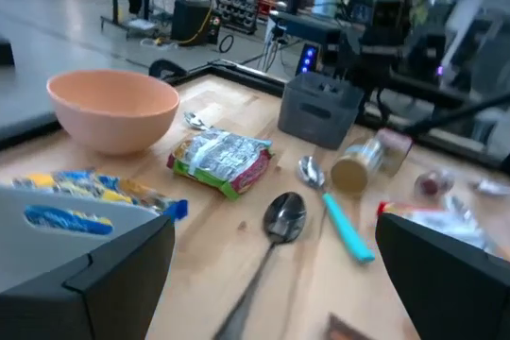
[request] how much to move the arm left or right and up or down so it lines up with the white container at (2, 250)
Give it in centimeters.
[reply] 18.2 centimeters left, then 6.7 centimeters down.
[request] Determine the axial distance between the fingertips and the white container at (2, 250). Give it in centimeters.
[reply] 8.2 centimeters.
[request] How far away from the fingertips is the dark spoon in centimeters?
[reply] 23.4 centimeters.
